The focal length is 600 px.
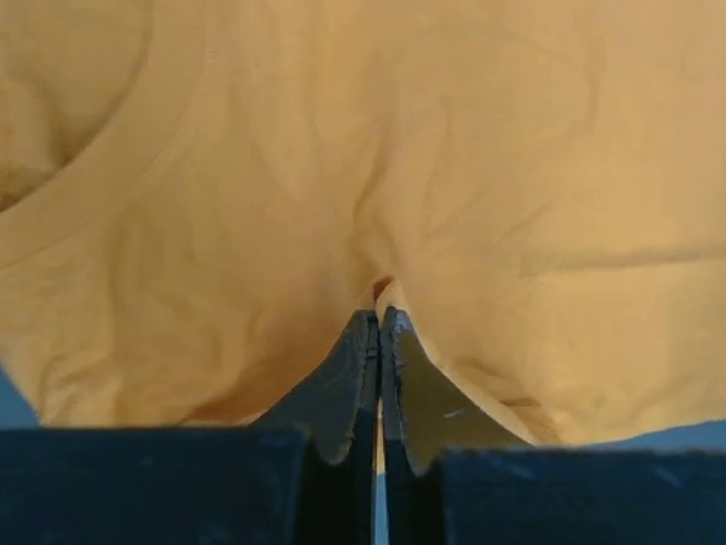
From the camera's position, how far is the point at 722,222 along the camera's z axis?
331 millimetres

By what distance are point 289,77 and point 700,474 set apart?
0.22 meters

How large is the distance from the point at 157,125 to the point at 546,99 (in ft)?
0.56

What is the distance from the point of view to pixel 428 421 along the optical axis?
0.08 metres

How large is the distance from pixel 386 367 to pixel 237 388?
0.16 metres

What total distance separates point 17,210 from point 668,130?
0.30 metres

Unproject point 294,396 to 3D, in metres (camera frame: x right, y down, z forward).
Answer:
(-0.010, 0.019, 0.093)

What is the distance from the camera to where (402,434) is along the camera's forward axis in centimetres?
7.7

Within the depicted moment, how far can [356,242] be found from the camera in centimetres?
25.8

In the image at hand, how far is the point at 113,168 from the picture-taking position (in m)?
0.22

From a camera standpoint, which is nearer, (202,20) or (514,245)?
(202,20)

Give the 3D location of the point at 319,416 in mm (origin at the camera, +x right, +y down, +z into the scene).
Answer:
(-6, 20, 84)

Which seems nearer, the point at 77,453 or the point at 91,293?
the point at 77,453

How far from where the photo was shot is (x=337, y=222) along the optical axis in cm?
25.3

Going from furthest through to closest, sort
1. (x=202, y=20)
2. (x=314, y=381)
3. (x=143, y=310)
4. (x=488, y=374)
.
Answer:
(x=488, y=374) > (x=143, y=310) > (x=202, y=20) > (x=314, y=381)

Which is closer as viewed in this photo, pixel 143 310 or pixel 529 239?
pixel 143 310

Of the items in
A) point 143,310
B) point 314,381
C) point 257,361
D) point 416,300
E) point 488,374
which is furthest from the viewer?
point 488,374

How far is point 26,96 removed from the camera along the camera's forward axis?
20.5cm

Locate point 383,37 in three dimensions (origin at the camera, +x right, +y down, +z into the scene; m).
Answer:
(0.009, -0.097, 0.244)

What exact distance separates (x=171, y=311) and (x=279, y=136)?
0.266 feet

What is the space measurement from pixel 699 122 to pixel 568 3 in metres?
0.10

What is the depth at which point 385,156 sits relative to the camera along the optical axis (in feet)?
0.83

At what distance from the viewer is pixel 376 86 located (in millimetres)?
246
